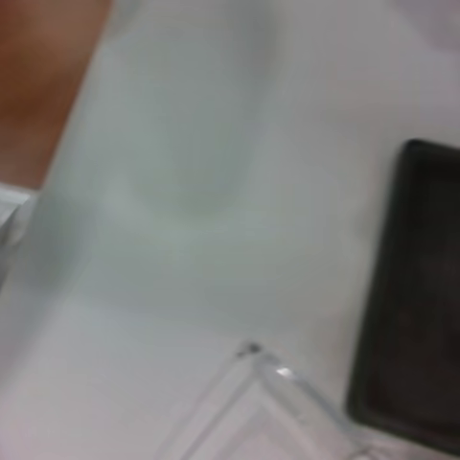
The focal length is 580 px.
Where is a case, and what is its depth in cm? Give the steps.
Position in the image: (412, 307)
Opposite edges: (402, 148), (402, 437)
Size in the image = 437 - 148 = 289 px
Actual size ≈ 15.3 cm
Depth = focal length * actual size / size in the image = 580 * 15.3 / 289 = 30.7 cm
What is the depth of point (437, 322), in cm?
29.6
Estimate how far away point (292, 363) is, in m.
0.294
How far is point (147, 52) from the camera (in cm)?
35.8
